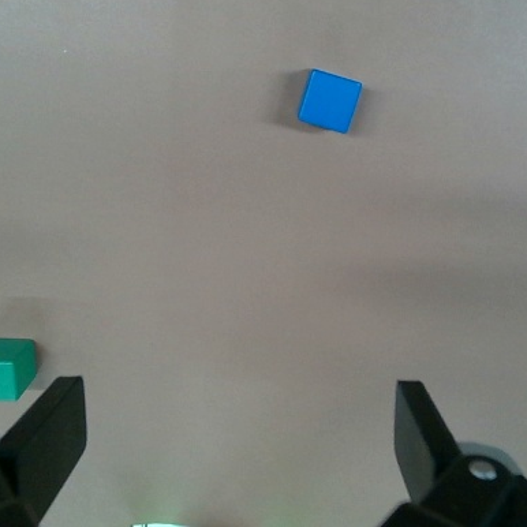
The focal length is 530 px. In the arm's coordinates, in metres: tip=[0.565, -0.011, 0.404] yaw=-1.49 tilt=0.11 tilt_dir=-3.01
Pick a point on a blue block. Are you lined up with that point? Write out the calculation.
Blue block: pixel (329, 97)
Going straight down, the gripper lands at: (264, 172)
Offset right in the picture ≈ 0.063 m
Offset up in the picture ≈ 0.080 m
Picture right, in the arm's axes = (cos(yaw), sin(yaw)) = (cos(-1.49), sin(-1.49)) = (0.081, -0.997)
Picture up, in the arm's axes = (-sin(yaw), cos(yaw)) = (0.997, 0.081)
Move = offset right * picture right + offset up * picture up = 0.063 * (0.081, -0.997) + 0.080 * (0.997, 0.081) = (0.085, -0.056) m
New position = tip + move = (0.565, -0.011) + (0.085, -0.056) = (0.650, -0.067) m
Length of the move = sqrt(0.085^2 + (-0.056)^2) = 0.102 m
Lined up (within 0.02 m)? 0.102 >= 0.02, so no
